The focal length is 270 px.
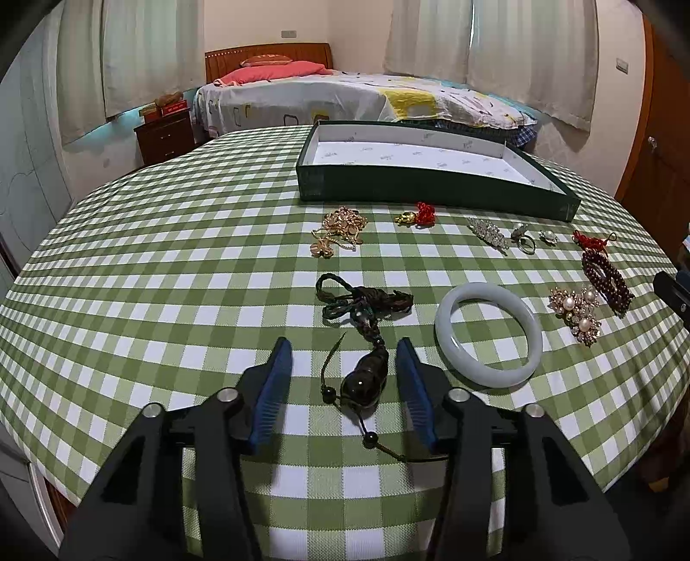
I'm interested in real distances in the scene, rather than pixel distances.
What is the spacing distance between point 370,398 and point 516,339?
9.7 cm

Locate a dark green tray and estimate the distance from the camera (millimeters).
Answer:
(431, 186), 221 millimeters

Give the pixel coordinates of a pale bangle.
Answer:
[487,335]

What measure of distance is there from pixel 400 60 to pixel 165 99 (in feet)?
6.270

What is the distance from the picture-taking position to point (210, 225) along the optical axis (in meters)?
0.210

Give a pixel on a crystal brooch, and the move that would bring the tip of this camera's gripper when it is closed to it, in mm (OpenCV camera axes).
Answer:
(487,231), offset (125, -76, 76)

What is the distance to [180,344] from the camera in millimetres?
126

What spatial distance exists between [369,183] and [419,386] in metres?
0.183

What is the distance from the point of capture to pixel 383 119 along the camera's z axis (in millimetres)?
548

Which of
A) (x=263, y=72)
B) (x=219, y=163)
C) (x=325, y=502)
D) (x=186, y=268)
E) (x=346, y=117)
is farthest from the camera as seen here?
(x=263, y=72)

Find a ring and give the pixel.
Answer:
(524, 242)

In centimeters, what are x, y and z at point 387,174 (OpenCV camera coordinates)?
(3.6, -8.9, 21.4)

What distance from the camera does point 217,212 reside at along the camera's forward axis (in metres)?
0.225

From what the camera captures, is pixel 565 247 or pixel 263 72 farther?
pixel 263 72

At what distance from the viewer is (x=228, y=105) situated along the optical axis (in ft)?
3.801

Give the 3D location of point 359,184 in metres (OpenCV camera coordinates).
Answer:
(0.012, -0.082, 0.222)

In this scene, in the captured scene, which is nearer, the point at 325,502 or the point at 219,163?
the point at 325,502

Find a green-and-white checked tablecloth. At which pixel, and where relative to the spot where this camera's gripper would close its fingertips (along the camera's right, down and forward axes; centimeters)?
[173,268], offset (-12.9, -4.3, 4.0)

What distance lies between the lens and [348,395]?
0.339 feet

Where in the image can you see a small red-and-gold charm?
[418,215]

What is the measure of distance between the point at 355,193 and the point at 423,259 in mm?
91

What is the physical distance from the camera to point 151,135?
1.363m

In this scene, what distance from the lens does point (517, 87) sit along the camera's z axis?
3.549 ft
